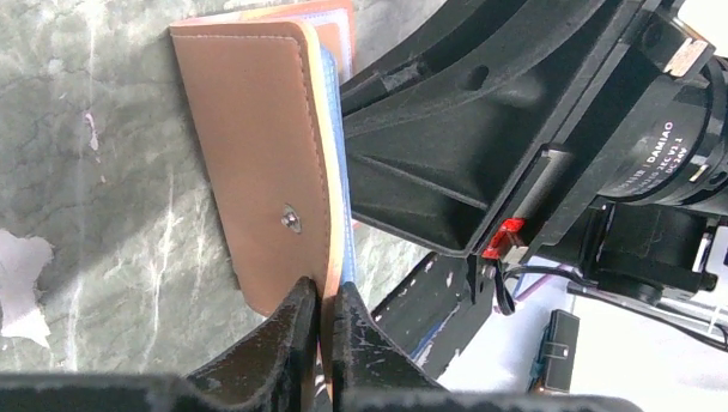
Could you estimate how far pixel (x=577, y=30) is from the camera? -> Close to 14.0 cm.
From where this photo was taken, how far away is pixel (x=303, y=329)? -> That's 10.5 cm.
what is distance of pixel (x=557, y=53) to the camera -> Pixel (x=557, y=53) sits about 14.5 cm away.
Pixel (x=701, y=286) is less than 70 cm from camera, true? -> yes
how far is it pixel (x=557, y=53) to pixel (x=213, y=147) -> It comes to 10.5 cm.
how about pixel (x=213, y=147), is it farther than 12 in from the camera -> no
